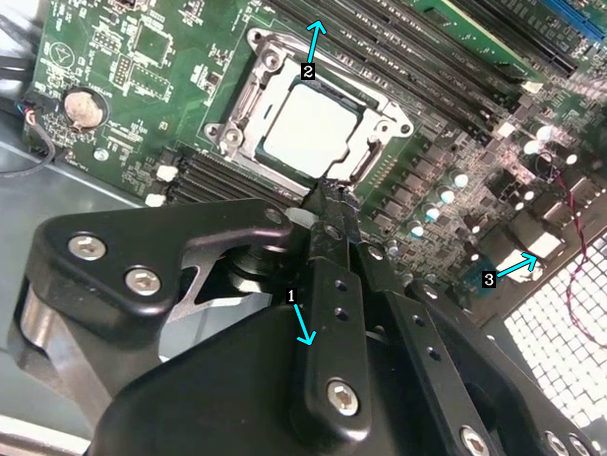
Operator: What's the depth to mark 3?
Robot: The depth is 23.3 cm.
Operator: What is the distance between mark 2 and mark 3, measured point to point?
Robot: Around 18.2 cm.
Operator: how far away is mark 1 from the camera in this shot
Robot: I'd estimate 7.1 cm.
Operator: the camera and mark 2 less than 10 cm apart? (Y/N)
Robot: N.
